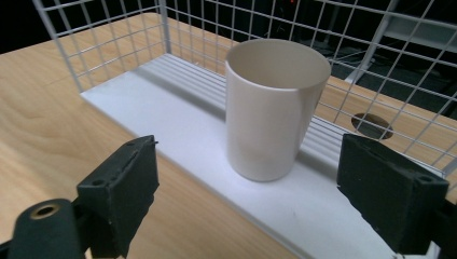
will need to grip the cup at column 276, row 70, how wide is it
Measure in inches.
2.5 in
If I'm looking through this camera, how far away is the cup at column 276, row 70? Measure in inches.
7.8 in
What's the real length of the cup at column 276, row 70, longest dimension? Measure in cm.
11.6 cm
